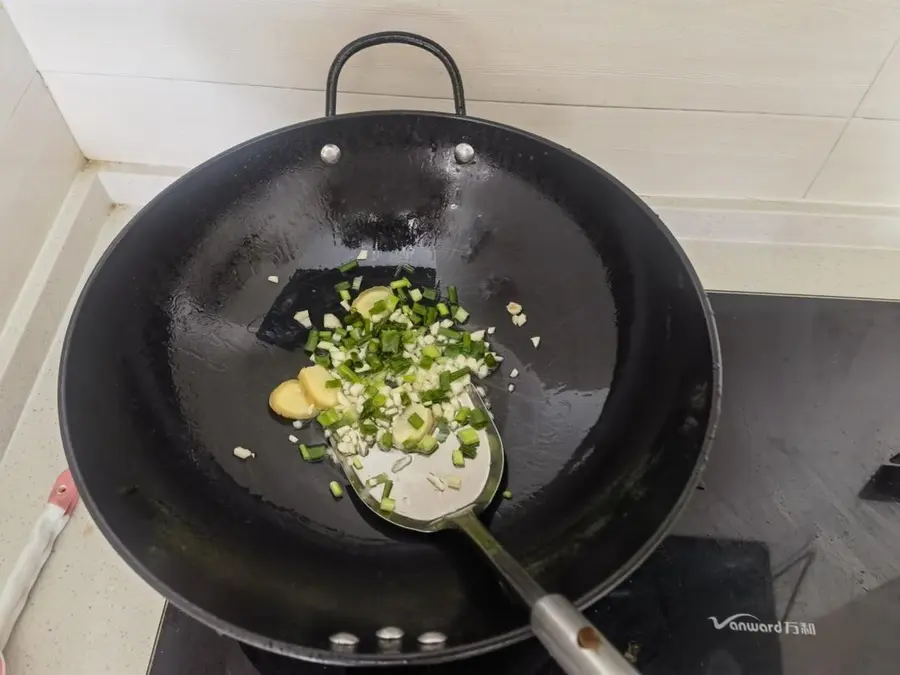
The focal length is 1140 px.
Input: Looking at this photo, is the wok rim or the black wok farther from where the picture was taken?
Output: The black wok.
Input: Please tell me the depth of the point at (227, 53) as seen from the camera. Measure in meters.
Output: About 0.727 m.
Input: Estimate the camera's range to the wok handle at (399, 41). Measure in meters.
Output: About 0.656 m.
Input: Distance of the point at (275, 255) from the lens (meters)?
Output: About 0.711 m.
Input: I'd like to know which is nearer the camera: the point at (462, 163) or the point at (170, 526).
Output: The point at (170, 526).
